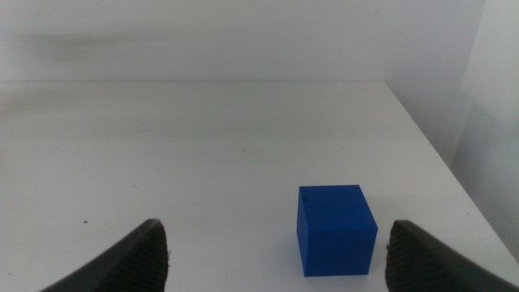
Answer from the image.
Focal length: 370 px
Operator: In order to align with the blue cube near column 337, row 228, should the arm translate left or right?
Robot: Right.
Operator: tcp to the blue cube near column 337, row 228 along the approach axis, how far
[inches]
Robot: 4.8in.
